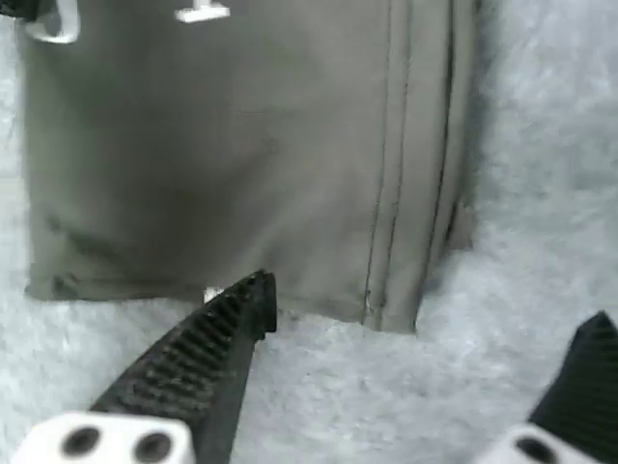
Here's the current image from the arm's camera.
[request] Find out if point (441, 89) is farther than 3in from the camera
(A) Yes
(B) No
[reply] A
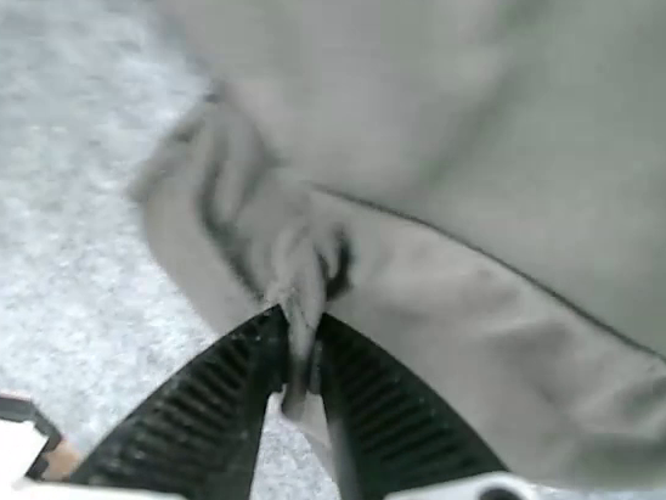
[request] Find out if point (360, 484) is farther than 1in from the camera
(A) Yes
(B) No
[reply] A
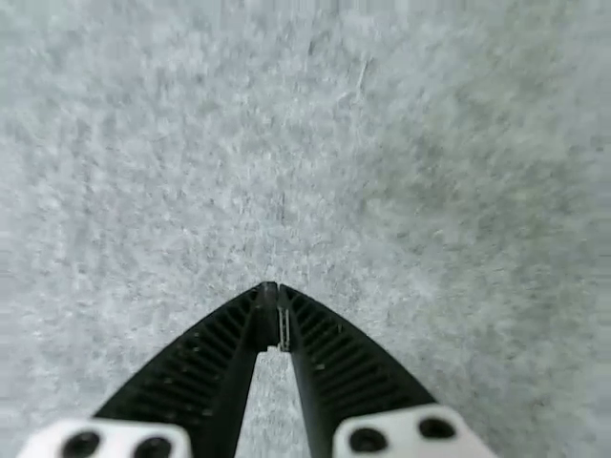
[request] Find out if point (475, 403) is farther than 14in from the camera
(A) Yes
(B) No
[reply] B
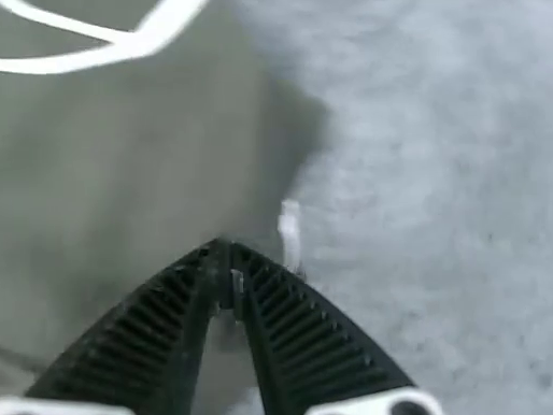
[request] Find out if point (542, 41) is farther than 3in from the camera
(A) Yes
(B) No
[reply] A
